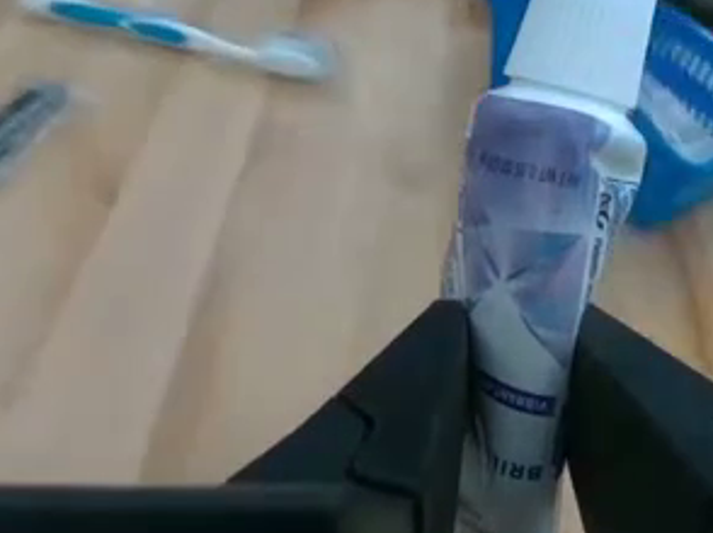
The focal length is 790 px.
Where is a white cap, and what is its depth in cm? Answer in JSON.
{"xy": [585, 18], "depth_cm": 10.3}
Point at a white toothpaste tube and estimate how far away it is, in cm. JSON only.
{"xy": [544, 192], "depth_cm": 9.1}
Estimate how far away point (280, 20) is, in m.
0.46
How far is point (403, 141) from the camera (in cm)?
40.5
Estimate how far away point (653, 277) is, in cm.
37.3
